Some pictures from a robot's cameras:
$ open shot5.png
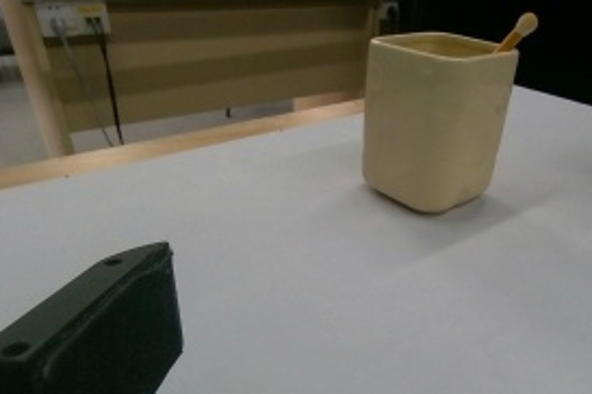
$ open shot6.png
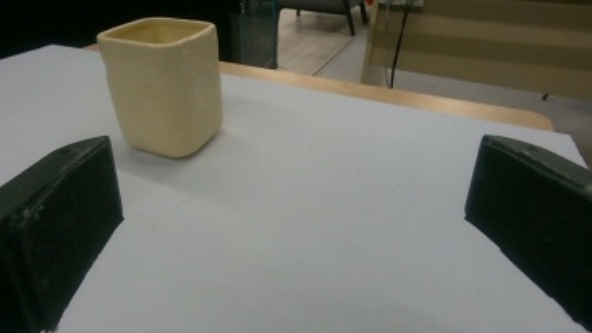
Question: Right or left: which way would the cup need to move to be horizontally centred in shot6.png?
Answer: right

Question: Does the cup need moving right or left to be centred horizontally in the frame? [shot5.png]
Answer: left

